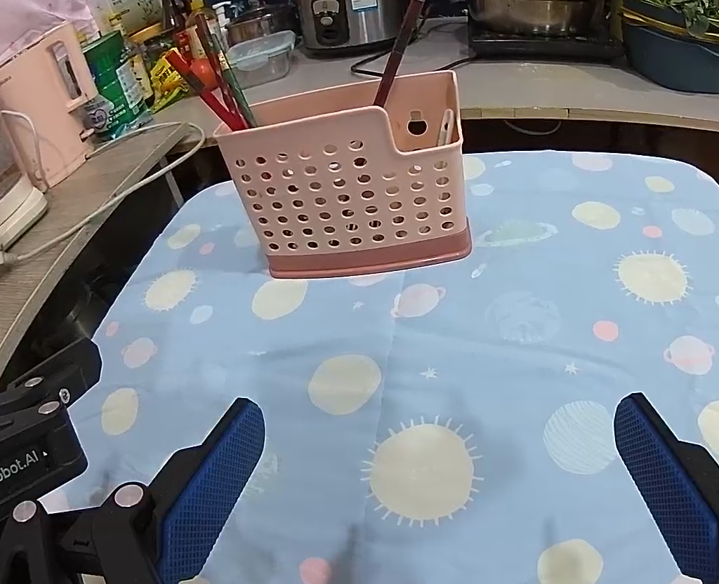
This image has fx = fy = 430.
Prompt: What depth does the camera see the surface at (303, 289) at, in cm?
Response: Approximately 38.1 centimetres.

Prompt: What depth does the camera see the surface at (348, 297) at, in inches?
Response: Approximately 14.1 inches.

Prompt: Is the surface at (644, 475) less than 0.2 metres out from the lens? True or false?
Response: True.

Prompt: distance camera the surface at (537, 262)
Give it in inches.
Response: Approximately 13.3 inches.

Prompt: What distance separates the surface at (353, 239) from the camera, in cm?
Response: Approximately 36.2 centimetres.

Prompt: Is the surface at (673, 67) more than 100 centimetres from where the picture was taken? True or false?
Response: False.

